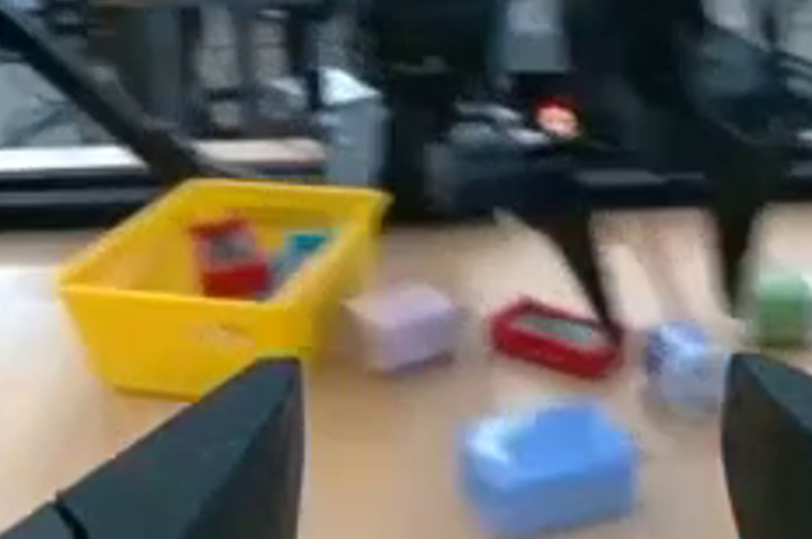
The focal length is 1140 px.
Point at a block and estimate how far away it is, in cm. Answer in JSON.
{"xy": [544, 453], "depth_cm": 41.8}
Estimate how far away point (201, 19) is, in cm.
202.0
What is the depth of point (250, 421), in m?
0.089
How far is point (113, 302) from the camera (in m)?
0.495
